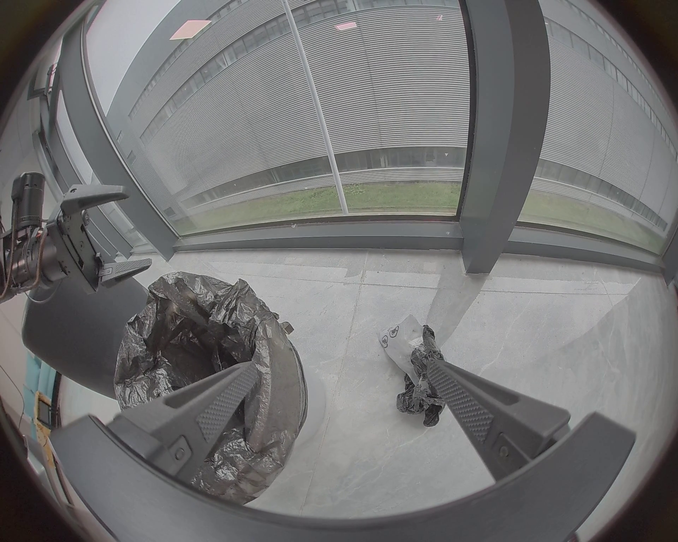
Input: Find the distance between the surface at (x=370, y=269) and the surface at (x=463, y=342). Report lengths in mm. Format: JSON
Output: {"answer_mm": 281}
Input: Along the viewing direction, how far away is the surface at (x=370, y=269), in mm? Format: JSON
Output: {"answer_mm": 482}
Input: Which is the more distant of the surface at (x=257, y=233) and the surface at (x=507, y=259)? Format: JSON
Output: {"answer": "surface at (x=257, y=233)"}
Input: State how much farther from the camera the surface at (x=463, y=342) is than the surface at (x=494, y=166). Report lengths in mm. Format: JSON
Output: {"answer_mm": 85}
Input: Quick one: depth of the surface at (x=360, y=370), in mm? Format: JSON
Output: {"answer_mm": 329}
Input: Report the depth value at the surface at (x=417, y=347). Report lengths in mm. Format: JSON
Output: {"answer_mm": 259}
